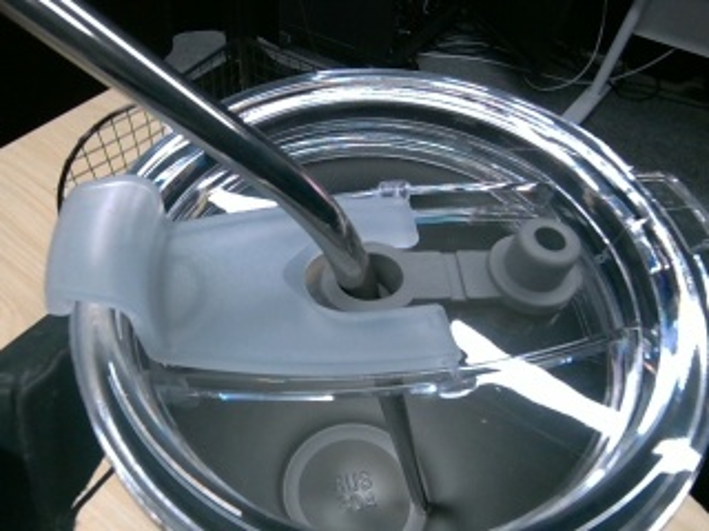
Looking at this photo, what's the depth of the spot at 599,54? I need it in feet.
6.0 feet
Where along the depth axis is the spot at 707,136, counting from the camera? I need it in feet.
5.6 feet
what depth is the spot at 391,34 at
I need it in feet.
5.1 feet
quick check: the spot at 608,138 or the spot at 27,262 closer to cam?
the spot at 27,262
